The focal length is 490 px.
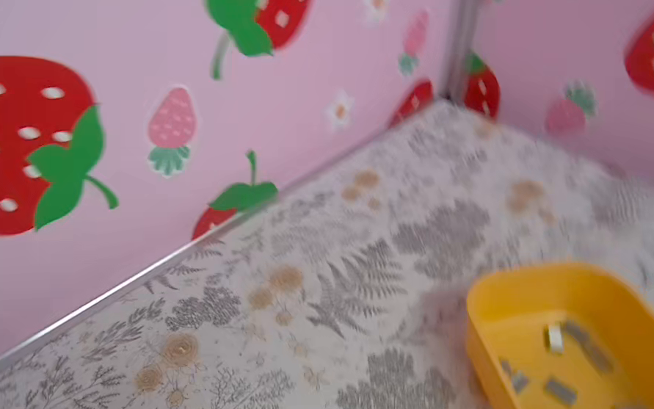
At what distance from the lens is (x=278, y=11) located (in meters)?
0.615

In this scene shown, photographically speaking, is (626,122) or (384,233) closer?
(384,233)

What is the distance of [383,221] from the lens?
651 mm

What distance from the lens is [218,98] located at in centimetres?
59.9

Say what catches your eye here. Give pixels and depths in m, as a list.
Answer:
- staples [561,391]: 0.464 m

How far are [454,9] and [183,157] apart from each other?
0.540 metres

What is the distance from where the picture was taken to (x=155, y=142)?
558mm

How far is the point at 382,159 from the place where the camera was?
0.753 m

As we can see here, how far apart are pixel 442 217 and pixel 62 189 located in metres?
0.454

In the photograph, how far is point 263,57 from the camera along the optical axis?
0.626 meters

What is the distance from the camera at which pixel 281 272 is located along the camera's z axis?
23.02 inches

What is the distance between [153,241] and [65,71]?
21.8cm

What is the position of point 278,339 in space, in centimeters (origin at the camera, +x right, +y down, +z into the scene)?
(-5.4, 13.7, 51.2)

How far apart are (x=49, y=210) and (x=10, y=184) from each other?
47 millimetres

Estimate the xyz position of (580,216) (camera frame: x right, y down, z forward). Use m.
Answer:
(0.317, 0.019, 0.653)

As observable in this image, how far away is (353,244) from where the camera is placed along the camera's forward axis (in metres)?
0.618

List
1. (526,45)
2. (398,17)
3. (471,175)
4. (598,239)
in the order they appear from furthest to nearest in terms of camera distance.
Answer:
(526,45) > (398,17) > (471,175) > (598,239)

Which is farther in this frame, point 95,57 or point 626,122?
point 626,122
